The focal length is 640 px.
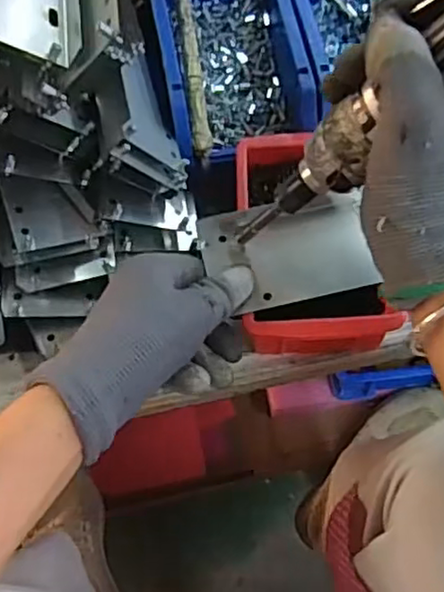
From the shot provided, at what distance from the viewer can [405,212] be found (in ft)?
0.936

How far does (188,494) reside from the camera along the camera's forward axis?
0.773 meters

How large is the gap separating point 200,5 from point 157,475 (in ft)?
1.671

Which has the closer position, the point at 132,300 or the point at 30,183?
the point at 132,300

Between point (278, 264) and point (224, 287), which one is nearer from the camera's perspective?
point (224, 287)

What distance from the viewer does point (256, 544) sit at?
3.594 ft

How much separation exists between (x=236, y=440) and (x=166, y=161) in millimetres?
450

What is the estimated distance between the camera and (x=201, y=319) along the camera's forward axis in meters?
0.328

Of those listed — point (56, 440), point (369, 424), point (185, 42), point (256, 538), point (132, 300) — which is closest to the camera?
point (56, 440)

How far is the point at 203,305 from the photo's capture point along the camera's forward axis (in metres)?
0.329

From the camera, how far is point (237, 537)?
110.2cm

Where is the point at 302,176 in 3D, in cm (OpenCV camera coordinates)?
(4.4, -6.4, 34.3)

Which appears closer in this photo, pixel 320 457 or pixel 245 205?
pixel 245 205

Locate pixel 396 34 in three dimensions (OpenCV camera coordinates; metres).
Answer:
(0.075, -0.111, 0.271)

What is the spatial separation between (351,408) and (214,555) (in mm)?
495

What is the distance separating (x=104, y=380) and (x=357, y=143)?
0.539 ft

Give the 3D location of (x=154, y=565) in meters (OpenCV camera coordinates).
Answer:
(-0.106, 0.428, 1.007)

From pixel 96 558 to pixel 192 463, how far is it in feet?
0.505

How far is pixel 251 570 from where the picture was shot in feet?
3.596

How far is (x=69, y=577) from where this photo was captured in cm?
54.6

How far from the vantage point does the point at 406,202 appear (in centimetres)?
28.4

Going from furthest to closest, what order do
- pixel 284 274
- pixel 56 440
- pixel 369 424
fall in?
pixel 369 424 → pixel 284 274 → pixel 56 440

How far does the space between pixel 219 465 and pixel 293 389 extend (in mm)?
129
